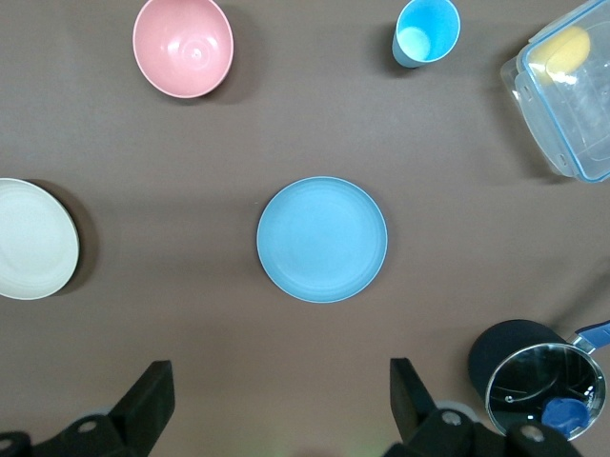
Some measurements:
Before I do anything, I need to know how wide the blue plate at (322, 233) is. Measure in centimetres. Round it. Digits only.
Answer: 20
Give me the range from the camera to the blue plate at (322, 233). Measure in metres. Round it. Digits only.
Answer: 0.58
